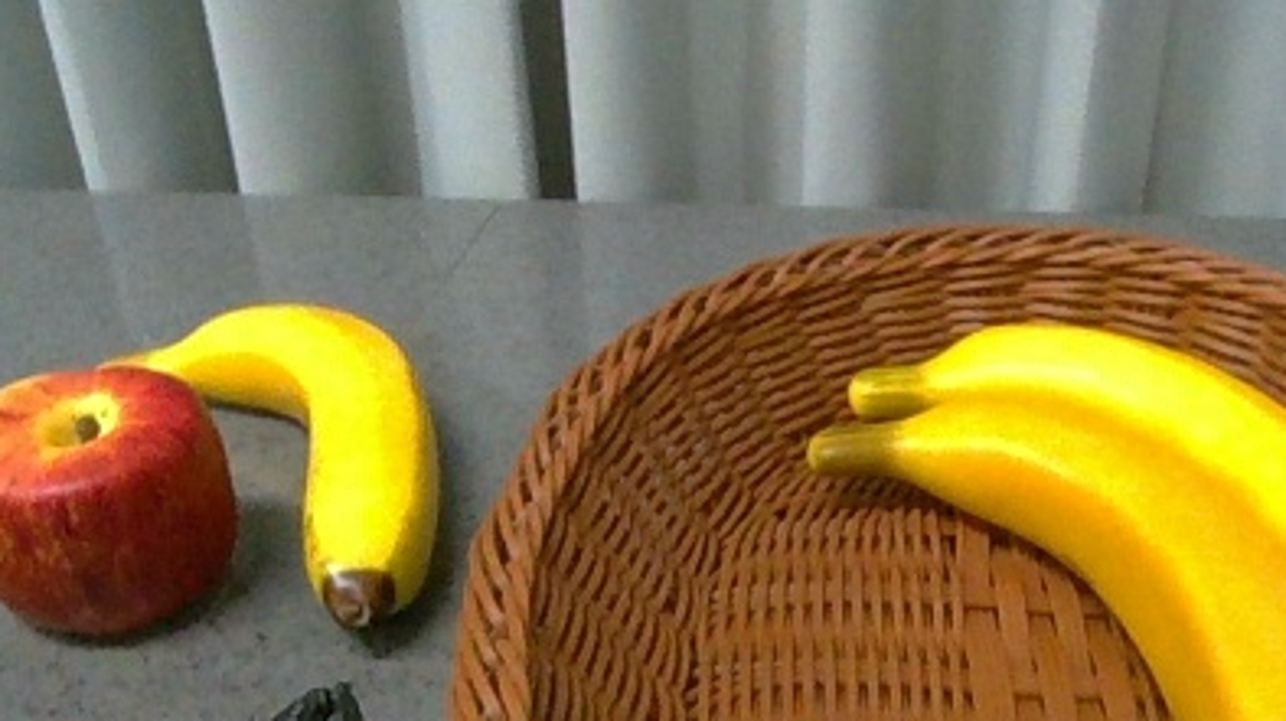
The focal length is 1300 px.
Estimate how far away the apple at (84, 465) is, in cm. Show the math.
Real size ~ 7.5 cm
Edge pixels: (61, 372), (126, 632)
Size in pixels = sqrt((126 - 61)**2 + (632 - 372)**2) = 268 px
Depth = focal length * real size / size in pixels = 1300 * 7.5 / 268 = 36.4 cm
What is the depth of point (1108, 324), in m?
0.420
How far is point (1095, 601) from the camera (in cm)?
34.9
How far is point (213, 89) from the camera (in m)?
0.672
